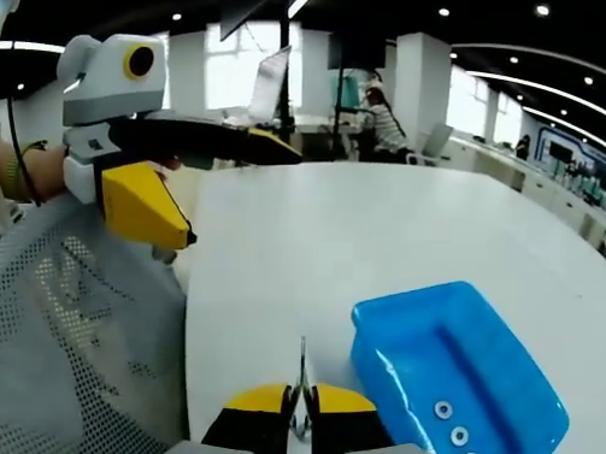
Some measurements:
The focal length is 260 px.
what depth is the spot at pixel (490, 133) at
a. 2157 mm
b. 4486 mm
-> b
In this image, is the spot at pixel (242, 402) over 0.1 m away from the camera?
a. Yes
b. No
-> b
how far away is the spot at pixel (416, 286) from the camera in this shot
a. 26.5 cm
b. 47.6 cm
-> a
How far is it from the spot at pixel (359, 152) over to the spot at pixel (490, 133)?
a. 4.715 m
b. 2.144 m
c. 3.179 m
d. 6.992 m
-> a
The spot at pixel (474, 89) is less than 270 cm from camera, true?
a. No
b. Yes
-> a
